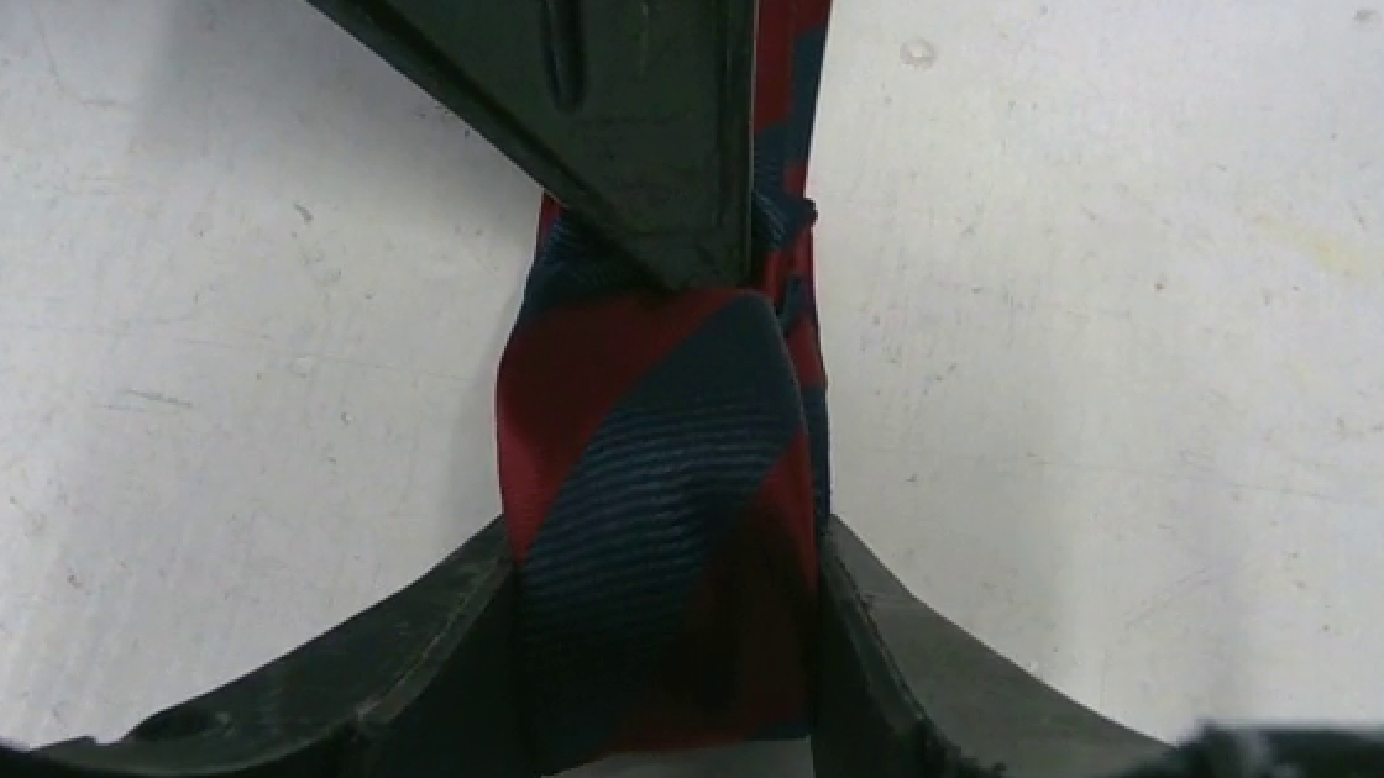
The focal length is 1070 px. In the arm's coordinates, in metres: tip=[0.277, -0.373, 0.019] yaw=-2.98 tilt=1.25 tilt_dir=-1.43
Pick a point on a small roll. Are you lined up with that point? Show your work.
Small roll: at (651, 445)
Going straight down, the gripper lands at: (679, 529)
Gap right in the picture ≈ -0.004 m
Gap up in the picture ≈ 0.000 m
Picture right, in the arm's axes = (cos(yaw), sin(yaw)) = (cos(-2.98), sin(-2.98)) = (-0.987, -0.161)
Picture up, in the arm's axes = (-sin(yaw), cos(yaw)) = (0.161, -0.987)
Move = gap right × picture right + gap up × picture up = -0.004 × (-0.987, -0.161) + 0.000 × (0.161, -0.987) = (0.004, 0.001) m
New position = tip + move = (0.277, -0.373) + (0.004, 0.001) = (0.281, -0.372) m
Distance to move = √(0.004² + 0.001²) = 0.004 m
Lined up (within 0.02 m)? 0.004 < 0.02, so yes
